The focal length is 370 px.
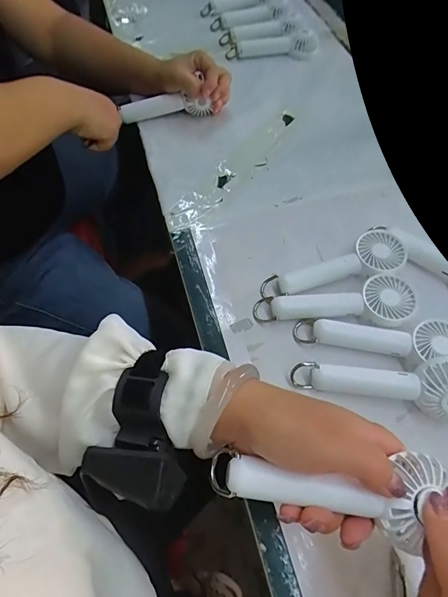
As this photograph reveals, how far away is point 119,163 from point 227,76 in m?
0.298

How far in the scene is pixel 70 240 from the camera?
66.4cm

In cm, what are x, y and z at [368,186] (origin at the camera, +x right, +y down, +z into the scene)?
(20.0, -15.5, 51.6)

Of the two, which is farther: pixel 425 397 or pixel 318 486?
pixel 425 397

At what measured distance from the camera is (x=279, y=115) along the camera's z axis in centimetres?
58.2

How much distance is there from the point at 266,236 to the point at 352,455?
0.302 m

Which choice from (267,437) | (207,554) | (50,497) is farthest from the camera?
(207,554)

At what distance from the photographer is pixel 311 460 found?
8.63 inches

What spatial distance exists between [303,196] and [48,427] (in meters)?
0.399

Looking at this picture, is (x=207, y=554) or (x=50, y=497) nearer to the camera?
(x=50, y=497)

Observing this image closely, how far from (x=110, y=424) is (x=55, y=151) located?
1.711 ft

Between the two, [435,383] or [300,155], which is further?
[300,155]

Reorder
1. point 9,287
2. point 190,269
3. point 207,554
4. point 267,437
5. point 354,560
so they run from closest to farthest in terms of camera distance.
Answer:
1. point 267,437
2. point 354,560
3. point 190,269
4. point 9,287
5. point 207,554

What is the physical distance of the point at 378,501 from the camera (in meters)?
0.228

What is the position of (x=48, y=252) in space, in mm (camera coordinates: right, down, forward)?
(-299, -78, 636)

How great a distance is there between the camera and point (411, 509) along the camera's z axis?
22.1 cm

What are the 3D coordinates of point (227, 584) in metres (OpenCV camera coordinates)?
(0.007, 0.563, 0.735)

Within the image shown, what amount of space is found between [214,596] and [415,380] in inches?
24.68

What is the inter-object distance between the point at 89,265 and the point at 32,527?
526 millimetres

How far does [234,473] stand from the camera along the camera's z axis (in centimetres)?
24.0

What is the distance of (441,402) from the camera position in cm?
32.9

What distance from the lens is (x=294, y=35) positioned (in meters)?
0.672

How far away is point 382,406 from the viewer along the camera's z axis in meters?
0.365
